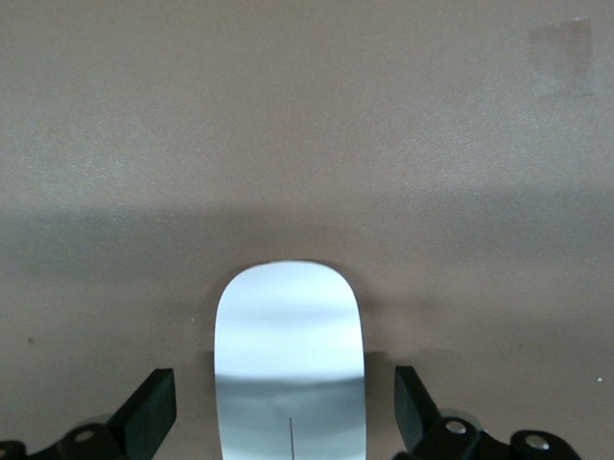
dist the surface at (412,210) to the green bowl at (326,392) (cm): Can't see any green bowl
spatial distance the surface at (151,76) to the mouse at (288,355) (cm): 12.5
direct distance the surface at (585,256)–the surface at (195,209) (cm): 16.3
